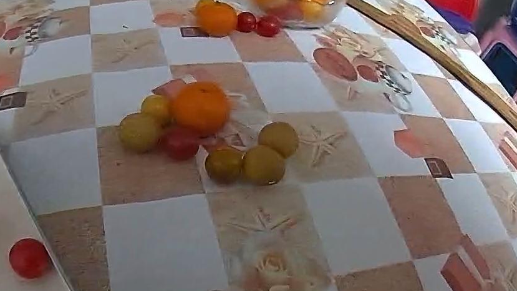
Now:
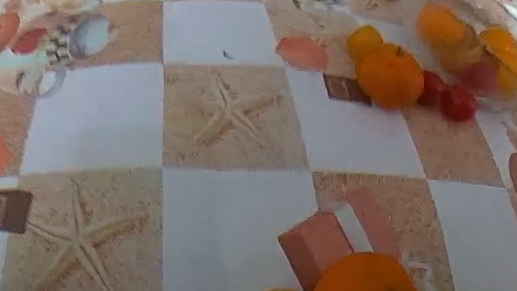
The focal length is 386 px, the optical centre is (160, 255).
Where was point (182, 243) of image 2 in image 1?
[104, 97]
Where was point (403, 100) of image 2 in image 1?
[226, 29]
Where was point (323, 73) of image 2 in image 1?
[180, 27]
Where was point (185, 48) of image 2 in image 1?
[102, 26]
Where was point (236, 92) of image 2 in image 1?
[130, 42]
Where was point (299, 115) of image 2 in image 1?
[164, 46]
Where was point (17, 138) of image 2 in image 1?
[15, 73]
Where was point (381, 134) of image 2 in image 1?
[213, 47]
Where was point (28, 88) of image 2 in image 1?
[17, 53]
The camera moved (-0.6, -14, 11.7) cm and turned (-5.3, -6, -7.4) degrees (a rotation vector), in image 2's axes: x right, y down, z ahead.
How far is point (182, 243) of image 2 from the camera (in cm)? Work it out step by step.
Match in image 1: (104, 97)
Lens distortion: too large to triangulate
Depth ~ 14.2 cm
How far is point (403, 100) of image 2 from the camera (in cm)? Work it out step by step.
Match in image 1: (226, 29)
Lens distortion: too large to triangulate
Depth ~ 15.1 cm
